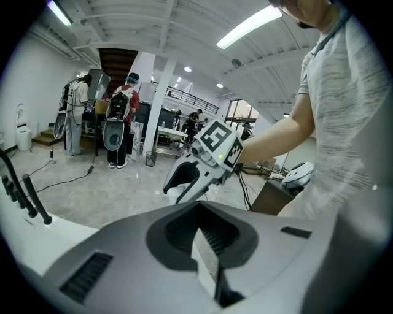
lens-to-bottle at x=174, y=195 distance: 19 cm.
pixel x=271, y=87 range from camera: 190 cm.
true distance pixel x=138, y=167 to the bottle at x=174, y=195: 187 cm.
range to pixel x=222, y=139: 16 cm.
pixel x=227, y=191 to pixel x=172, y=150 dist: 173 cm.
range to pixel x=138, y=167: 167 cm.
